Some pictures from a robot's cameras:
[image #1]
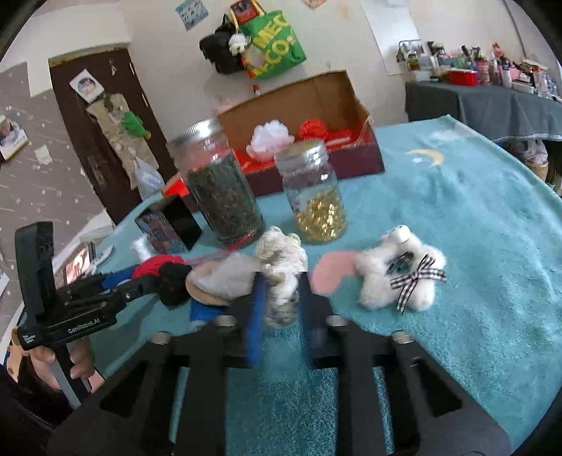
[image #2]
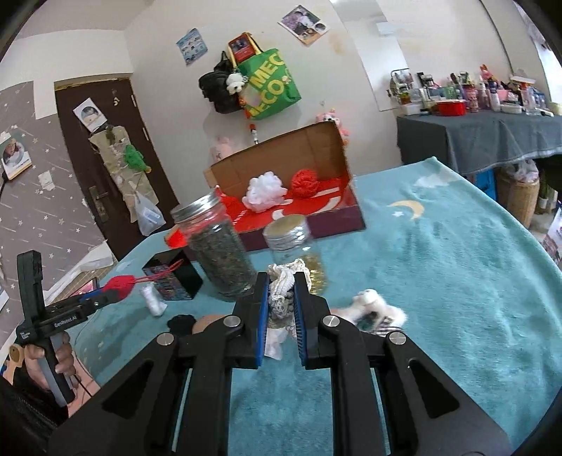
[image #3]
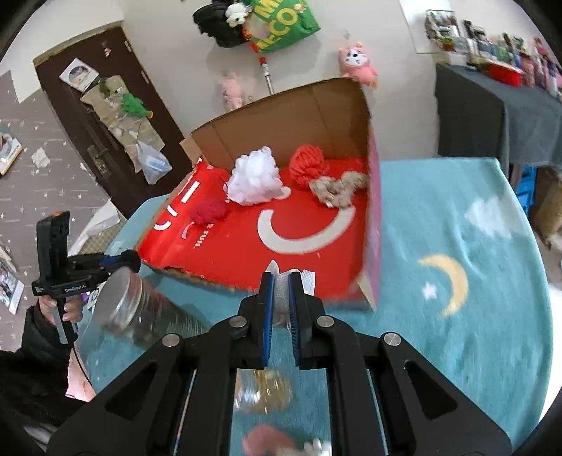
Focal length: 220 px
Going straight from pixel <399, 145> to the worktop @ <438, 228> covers 1.14 m.
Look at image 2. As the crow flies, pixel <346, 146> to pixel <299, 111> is 0.37 m.
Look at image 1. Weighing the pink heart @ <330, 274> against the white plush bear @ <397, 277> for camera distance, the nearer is the white plush bear.
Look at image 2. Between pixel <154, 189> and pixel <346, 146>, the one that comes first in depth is pixel <346, 146>.
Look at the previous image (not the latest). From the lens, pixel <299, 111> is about 1.24 m away.
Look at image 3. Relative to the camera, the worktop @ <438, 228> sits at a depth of 0.19 m.
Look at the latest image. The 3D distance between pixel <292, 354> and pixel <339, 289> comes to 0.08 m.
